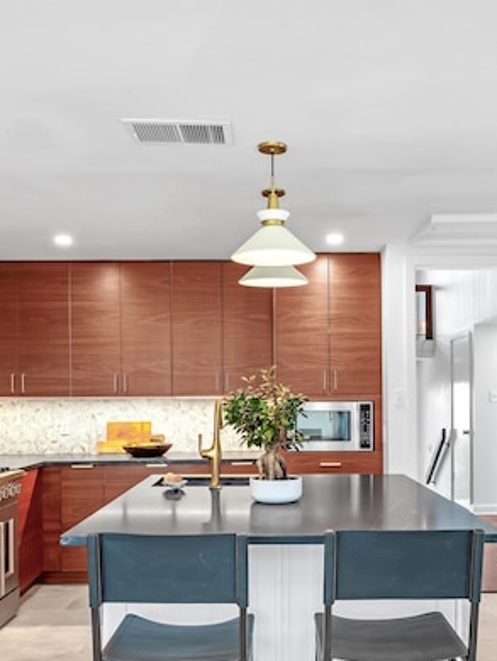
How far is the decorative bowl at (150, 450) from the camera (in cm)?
564.8
